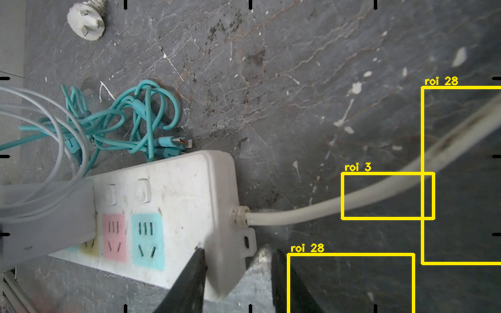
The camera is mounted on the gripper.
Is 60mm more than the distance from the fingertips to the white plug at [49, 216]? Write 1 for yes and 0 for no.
0
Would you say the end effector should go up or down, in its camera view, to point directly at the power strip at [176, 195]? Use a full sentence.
Judging by the wrist camera, the tool tip reaches alignment with the power strip at [176, 195] by moving up.
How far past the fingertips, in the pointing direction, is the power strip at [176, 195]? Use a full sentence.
The remaining forward travel before the fingers are even with the power strip at [176, 195] is 25mm.
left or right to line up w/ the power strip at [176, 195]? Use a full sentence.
The lateral correction needed for the power strip at [176, 195] is to the left.
